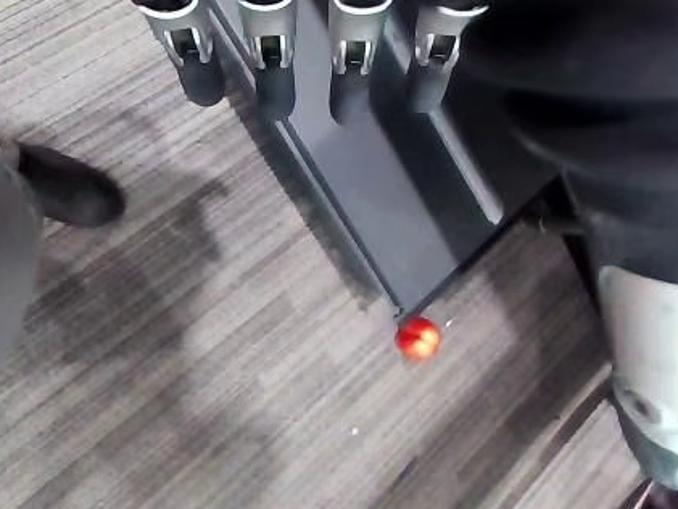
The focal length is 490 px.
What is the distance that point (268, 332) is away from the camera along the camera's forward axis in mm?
666

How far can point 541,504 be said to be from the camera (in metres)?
0.963

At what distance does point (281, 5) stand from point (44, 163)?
470mm

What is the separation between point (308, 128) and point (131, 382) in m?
0.377

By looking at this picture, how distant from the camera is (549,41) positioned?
0.193 feet

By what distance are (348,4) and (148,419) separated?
61.3cm

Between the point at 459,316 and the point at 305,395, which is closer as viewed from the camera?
the point at 305,395

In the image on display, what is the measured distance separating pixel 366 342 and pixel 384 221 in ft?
0.766

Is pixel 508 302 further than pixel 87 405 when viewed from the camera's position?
Yes

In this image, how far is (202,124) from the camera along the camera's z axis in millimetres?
580

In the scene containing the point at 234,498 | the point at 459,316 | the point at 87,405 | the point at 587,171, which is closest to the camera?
the point at 587,171

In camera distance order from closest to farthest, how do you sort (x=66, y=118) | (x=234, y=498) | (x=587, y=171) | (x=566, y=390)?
(x=587, y=171) < (x=66, y=118) < (x=234, y=498) < (x=566, y=390)

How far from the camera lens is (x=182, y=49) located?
0.131m

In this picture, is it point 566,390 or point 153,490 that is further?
point 566,390

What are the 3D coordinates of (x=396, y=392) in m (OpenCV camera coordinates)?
(0.090, 0.212, 0.770)

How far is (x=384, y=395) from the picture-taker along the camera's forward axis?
76.1cm

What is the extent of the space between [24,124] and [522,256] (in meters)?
0.744

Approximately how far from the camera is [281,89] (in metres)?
0.165

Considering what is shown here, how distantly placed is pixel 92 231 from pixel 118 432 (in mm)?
249

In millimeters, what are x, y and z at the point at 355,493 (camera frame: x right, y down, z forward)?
(24, 362, 761)

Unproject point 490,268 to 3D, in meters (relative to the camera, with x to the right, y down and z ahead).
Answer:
(0.251, 0.021, 0.815)

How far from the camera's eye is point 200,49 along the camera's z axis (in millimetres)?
133

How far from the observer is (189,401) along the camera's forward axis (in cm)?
63.5
